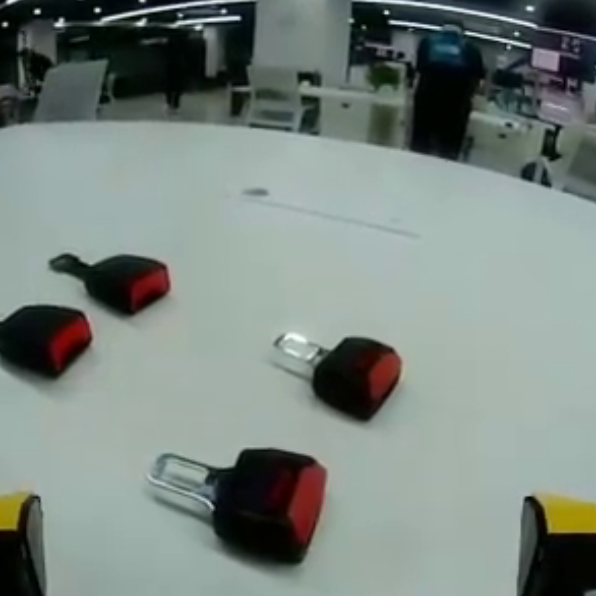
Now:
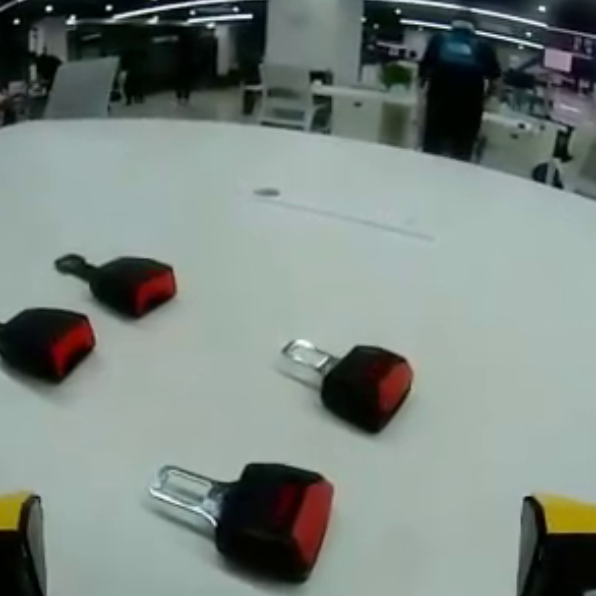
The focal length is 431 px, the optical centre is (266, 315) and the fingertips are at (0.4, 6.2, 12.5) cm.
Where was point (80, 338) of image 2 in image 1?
[77, 334]
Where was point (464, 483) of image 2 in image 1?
[454, 469]
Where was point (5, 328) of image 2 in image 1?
[2, 326]
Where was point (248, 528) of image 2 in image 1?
[244, 511]
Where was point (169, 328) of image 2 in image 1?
[164, 324]
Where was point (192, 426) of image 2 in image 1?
[186, 419]
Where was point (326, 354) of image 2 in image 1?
[316, 347]
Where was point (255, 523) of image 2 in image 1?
[251, 506]
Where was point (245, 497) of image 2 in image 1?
[240, 482]
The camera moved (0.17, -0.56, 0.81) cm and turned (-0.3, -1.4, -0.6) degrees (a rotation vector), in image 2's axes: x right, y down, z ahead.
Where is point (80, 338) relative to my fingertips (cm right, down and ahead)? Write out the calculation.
In image 1: (77, 334)
Lens distortion: too large to triangulate
Depth by eye ≈ 28.5 cm
Right of the camera ≈ -13.2 cm
Down from the camera ≈ 1.6 cm
From the fingertips = (right, down, depth) − fingertips = (-13.2, 1.6, 28.5) − (0.4, 6.2, 12.5) = (-13.6, -4.6, 16.0) cm
Would the fingertips close on that exact spot? no
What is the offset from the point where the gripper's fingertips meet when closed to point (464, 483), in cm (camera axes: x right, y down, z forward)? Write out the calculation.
In image 1: (454, 469)
Lens distortion: too large to triangulate
Depth by eye ≈ 21.1 cm
Right of the camera ≈ 11.2 cm
Down from the camera ≈ 9.4 cm
From the fingertips = (right, down, depth) − fingertips = (11.2, 9.4, 21.1) − (0.4, 6.2, 12.5) = (10.8, 3.2, 8.6) cm
Would the fingertips close on that exact spot? no
